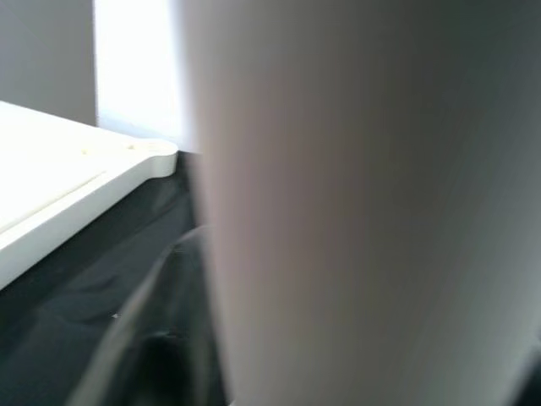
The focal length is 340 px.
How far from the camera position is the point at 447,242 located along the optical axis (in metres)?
0.061

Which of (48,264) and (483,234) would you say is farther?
(48,264)

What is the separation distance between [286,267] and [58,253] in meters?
0.266

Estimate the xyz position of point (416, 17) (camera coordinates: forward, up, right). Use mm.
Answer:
(42, 22, 18)

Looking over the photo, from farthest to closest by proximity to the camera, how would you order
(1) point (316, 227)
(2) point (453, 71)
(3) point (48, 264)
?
1. (3) point (48, 264)
2. (1) point (316, 227)
3. (2) point (453, 71)

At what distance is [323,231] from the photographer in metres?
0.064

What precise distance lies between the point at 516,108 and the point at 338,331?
5.8 centimetres

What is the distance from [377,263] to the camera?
67 millimetres

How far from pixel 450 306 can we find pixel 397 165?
0.035m

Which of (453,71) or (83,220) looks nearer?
(453,71)

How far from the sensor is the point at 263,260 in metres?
0.072

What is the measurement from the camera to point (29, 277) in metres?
0.243

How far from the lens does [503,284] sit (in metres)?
0.065

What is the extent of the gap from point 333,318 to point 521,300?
0.038 metres

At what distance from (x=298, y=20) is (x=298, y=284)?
0.164ft

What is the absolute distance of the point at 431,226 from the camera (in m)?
0.061

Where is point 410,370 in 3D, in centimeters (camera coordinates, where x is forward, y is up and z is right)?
(8.0, -4.1, 3.3)

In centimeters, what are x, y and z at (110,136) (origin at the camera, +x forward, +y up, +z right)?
(47.7, 8.2, -22.0)

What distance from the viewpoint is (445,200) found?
5.5 centimetres

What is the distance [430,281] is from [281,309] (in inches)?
1.31

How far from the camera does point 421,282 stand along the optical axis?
67 millimetres

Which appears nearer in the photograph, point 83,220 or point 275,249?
point 275,249

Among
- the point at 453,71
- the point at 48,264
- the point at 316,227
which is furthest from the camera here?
the point at 48,264
